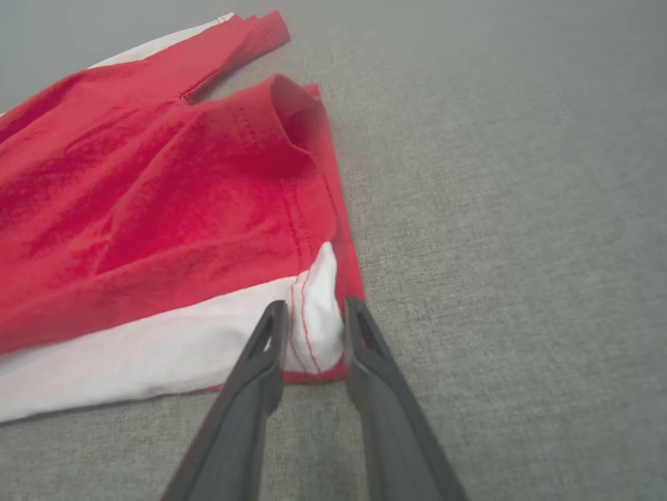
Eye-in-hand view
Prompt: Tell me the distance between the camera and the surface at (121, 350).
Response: 116 millimeters

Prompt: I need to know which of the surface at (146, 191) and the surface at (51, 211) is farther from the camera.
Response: the surface at (51, 211)

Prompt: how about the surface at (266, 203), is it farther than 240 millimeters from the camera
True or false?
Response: false

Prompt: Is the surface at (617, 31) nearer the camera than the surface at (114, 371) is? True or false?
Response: false

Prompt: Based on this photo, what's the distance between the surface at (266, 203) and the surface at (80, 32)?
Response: 679 millimeters

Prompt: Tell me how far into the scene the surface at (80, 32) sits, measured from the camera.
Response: 561 millimeters

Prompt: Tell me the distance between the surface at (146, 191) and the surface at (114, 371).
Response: 70 millimeters

